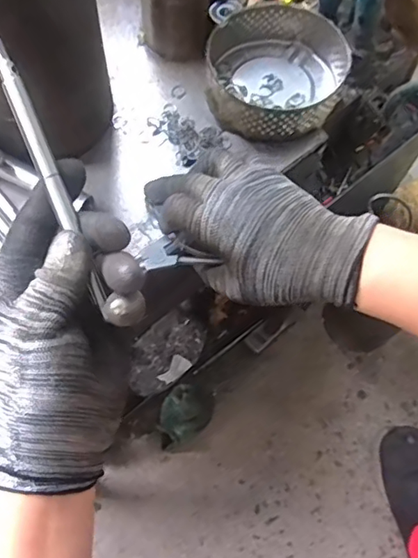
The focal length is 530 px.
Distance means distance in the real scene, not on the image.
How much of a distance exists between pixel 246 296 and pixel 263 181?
3.47 inches

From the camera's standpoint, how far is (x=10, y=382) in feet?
0.832

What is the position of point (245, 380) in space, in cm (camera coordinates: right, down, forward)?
(6.0, 17.1, 87.3)

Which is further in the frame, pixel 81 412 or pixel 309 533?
pixel 309 533

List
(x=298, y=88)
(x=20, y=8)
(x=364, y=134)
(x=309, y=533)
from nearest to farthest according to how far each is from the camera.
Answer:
(x=20, y=8), (x=298, y=88), (x=364, y=134), (x=309, y=533)

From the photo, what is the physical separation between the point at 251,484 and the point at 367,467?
0.607ft

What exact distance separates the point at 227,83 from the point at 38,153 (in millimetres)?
289

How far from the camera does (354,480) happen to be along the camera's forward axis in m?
0.816

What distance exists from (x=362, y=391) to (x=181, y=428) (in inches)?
12.15

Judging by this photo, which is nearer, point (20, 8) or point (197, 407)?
point (20, 8)

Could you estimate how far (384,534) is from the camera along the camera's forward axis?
2.586ft

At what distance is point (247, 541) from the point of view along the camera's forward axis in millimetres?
762

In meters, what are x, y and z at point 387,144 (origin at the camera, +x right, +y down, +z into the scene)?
(0.239, -0.177, 0.760)

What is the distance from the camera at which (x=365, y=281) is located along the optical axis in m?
0.374

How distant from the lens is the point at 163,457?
81.3cm

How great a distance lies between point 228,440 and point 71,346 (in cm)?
60.3

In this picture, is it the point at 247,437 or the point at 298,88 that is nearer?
the point at 298,88

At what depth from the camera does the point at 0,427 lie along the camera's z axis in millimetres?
264

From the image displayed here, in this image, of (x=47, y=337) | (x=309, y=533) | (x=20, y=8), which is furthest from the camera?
(x=309, y=533)

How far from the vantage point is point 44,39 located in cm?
38.1

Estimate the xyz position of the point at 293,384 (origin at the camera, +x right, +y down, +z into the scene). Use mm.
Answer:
(138, 174, 866)

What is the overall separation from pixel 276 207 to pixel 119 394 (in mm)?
184

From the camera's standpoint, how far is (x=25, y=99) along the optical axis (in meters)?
0.295
